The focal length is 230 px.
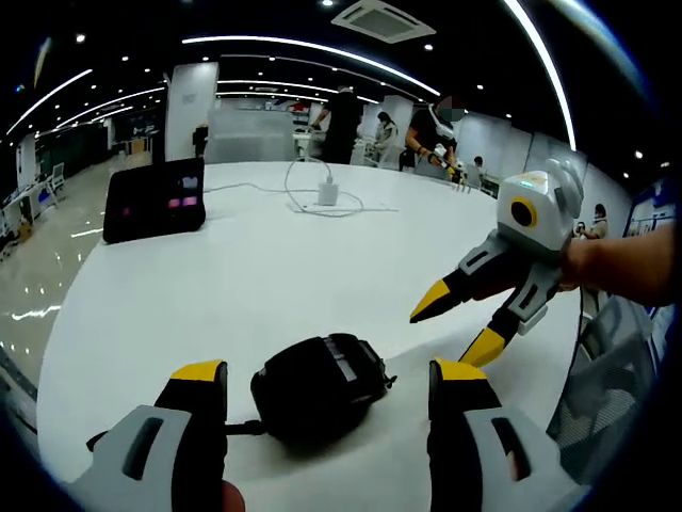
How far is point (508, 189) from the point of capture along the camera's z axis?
0.453 feet

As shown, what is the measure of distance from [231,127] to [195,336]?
1.064 meters

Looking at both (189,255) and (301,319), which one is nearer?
(301,319)

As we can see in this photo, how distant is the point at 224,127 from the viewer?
86.9cm

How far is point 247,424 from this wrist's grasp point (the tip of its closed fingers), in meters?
0.100

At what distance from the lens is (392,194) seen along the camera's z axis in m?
0.766

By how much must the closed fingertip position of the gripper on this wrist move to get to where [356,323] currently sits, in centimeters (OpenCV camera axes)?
(2.1, 1.7, 13.7)

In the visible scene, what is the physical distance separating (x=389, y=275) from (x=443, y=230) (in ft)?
1.050

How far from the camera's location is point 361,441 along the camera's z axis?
0.140m

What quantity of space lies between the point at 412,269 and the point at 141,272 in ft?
1.457

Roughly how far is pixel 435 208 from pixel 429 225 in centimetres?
22.0

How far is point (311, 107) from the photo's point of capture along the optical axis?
5.363 meters

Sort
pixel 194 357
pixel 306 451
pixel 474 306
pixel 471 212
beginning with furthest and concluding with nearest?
pixel 471 212, pixel 474 306, pixel 194 357, pixel 306 451

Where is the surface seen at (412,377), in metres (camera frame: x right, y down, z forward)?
(0.080, 0.121, 0.198)

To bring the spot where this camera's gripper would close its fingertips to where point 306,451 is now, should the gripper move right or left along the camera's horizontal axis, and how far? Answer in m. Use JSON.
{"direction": "left", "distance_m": 0.026}

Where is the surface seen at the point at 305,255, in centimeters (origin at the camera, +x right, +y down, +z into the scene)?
(-4.7, -0.5, 35.5)

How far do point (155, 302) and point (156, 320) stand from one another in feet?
0.105

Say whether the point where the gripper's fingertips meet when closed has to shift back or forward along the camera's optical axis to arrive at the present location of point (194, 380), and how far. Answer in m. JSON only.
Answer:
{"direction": "back", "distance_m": 0.040}

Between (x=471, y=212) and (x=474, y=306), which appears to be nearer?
(x=474, y=306)

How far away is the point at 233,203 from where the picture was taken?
496mm

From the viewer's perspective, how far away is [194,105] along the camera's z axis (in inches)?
130.97

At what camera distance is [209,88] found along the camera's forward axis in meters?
3.334

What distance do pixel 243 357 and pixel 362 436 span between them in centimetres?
13.2

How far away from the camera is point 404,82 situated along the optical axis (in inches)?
167.10

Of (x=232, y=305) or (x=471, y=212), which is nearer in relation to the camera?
(x=232, y=305)

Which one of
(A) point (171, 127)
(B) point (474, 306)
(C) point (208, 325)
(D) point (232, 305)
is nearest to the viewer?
(C) point (208, 325)

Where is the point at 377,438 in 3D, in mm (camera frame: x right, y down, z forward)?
(36, 151, 142)
